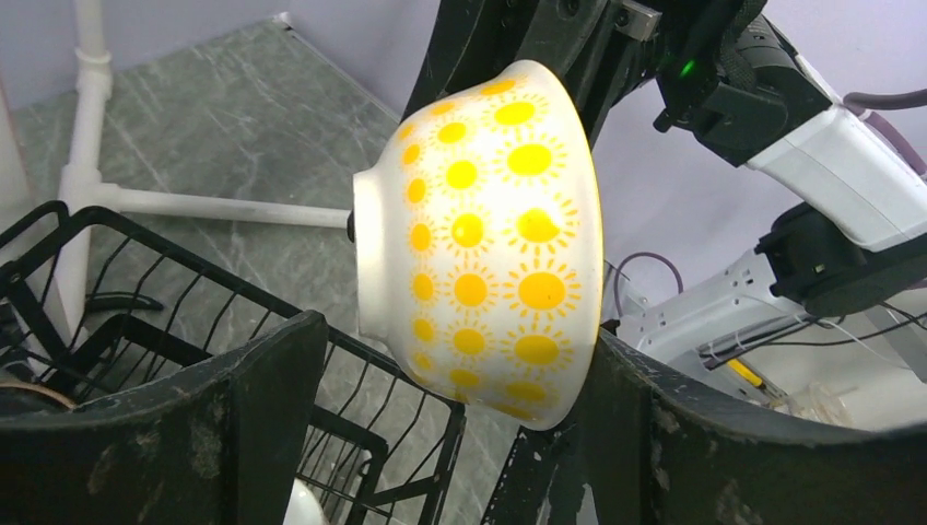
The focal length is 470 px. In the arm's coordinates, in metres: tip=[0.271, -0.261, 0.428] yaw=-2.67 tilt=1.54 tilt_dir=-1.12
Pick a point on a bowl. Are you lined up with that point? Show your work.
Bowl: at (478, 210)
Where the gripper would land if lowered straight down: (261, 517)
Offset right in the image ≈ -0.012 m (as if seen from straight overhead; perspective puts the point's pixel right of the landing spot)
Offset up in the image ≈ 0.004 m
Image right, in the arm's axes = (cos(yaw), sin(yaw)) = (cos(-2.67), sin(-2.67)) = (-0.891, -0.454)
Image up, in the arm's axes = (-sin(yaw), cos(yaw)) = (0.454, -0.891)
Move = offset right * image right + offset up * image up = -0.012 * (-0.891, -0.454) + 0.004 * (0.454, -0.891) = (0.013, 0.002) m
New position = tip + move = (0.271, -0.261) + (0.013, 0.002) = (0.284, -0.259) m
Length of the move = sqrt(0.013^2 + 0.002^2) = 0.013 m
Lined up (within 0.02 m)? 0.013 < 0.02, so yes
